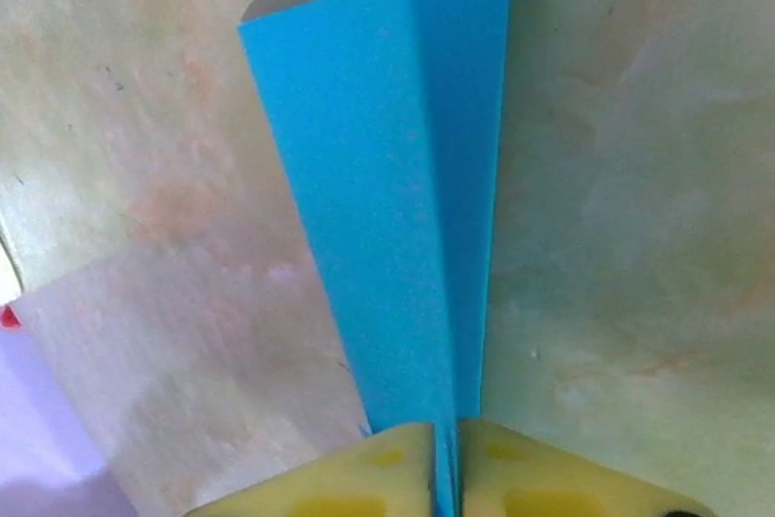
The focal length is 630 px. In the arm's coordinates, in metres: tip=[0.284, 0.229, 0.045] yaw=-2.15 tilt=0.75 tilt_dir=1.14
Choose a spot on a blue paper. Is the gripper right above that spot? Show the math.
Blue paper: pixel (380, 72)
Going straight down, the gripper lands at: (564, 336)
Error right in the picture ≈ -0.028 m
Error up in the picture ≈ 0.047 m
Picture right, in the arm's axes = (cos(yaw), sin(yaw)) = (cos(-2.15), sin(-2.15)) = (-0.547, -0.837)
Picture up, in the arm's axes = (-sin(yaw), cos(yaw)) = (0.837, -0.547)
Move = error right · picture right + error up · picture up = -0.028 · (-0.547, -0.837) + 0.047 · (0.837, -0.547) = (0.055, -0.002) m
Goal = tip + move = (0.284, 0.229) + (0.055, -0.002) = (0.339, 0.227) m
Distance to move = √(0.055² + (-0.002)²) = 0.055 m
Lined up (within 0.02 m)? 0.055 ≥ 0.02, so no
